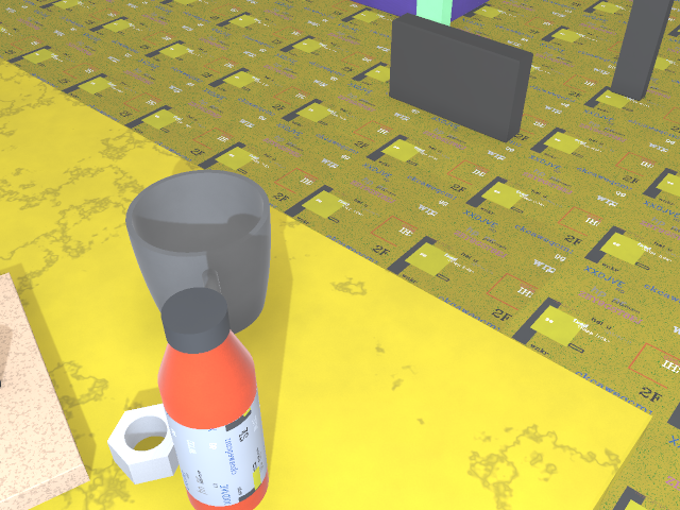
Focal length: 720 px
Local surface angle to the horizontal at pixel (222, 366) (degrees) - 69 degrees
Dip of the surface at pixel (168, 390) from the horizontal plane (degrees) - 70 degrees
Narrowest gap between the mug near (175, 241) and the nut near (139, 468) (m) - 0.049 m
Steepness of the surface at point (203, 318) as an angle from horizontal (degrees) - 0 degrees
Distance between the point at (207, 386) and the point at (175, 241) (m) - 0.220 m
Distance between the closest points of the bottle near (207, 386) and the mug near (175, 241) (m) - 0.052 m
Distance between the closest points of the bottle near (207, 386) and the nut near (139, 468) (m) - 0.009 m
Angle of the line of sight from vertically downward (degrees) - 49 degrees
